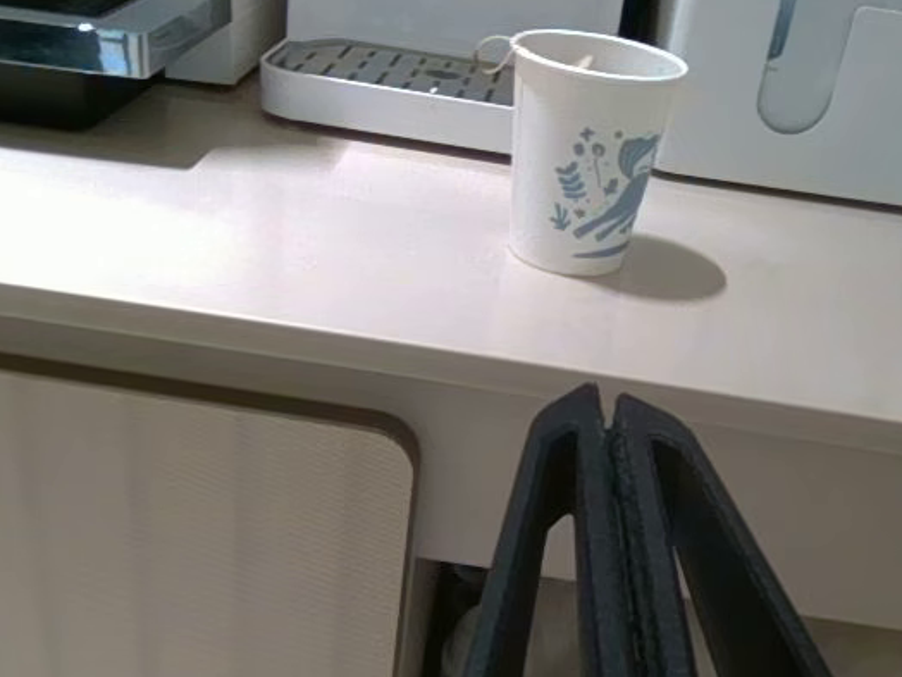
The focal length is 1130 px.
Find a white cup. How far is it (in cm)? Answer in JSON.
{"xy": [598, 81], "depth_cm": 43.7}
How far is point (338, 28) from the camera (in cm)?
66.0
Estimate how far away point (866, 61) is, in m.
0.585
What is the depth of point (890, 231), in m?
0.602
